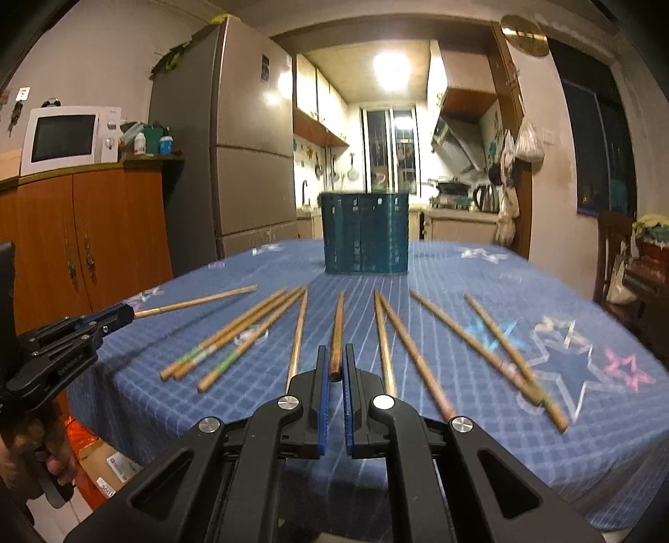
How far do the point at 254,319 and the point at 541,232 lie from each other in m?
1.501

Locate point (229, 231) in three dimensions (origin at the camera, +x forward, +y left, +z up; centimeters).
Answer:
(91.0, 39.2, 20.3)

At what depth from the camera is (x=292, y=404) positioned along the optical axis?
78 millimetres

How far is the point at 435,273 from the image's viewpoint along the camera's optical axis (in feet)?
1.368

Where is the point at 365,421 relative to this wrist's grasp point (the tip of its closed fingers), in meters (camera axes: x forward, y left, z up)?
(-0.055, -0.009, -0.007)

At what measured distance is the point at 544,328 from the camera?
0.668 feet

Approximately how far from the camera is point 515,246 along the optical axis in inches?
47.38

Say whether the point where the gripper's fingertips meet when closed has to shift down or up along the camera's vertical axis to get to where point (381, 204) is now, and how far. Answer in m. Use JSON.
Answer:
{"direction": "up", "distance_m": 0.161}

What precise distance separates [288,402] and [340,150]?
3.723 meters

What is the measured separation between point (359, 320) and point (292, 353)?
0.087 m

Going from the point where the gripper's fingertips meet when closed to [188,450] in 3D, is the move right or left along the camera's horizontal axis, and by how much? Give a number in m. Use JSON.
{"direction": "left", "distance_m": 0.041}

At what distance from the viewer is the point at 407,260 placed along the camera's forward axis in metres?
0.422

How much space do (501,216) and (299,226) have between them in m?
1.350

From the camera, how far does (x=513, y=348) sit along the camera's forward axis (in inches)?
6.92

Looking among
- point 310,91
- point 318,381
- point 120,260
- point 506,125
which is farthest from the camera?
point 310,91

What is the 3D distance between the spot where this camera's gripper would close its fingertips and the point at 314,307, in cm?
18.2

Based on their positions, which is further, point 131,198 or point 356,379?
point 131,198

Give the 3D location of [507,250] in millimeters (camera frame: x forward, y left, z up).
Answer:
(616, -503, 99)

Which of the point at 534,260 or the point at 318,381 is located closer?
the point at 318,381

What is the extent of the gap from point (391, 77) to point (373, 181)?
1554 millimetres

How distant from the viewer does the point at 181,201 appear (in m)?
0.921

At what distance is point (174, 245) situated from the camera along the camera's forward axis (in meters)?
1.013

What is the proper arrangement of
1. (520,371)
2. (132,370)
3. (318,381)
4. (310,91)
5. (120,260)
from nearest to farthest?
(318,381) < (520,371) < (132,370) < (120,260) < (310,91)

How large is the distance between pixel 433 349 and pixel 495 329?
0.074 meters

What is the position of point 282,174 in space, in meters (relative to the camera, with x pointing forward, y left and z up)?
(1.186, 0.252, 0.550)

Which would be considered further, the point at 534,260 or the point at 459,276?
the point at 534,260

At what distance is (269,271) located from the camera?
1.600ft
